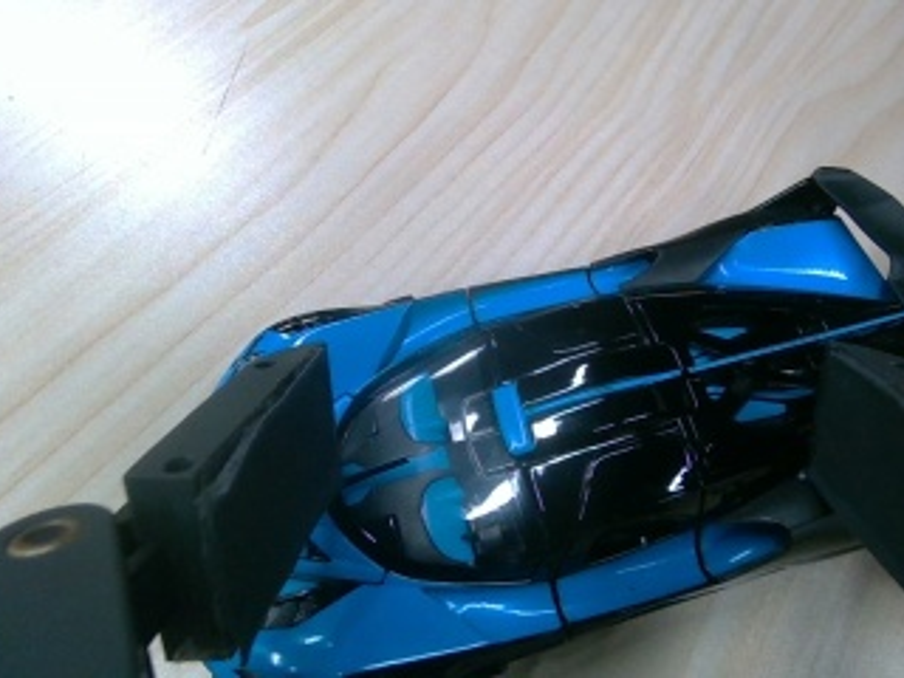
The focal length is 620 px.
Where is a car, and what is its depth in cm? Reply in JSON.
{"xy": [574, 405], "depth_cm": 9.7}
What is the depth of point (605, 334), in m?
0.10
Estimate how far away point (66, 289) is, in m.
0.14
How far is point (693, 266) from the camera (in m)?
0.12
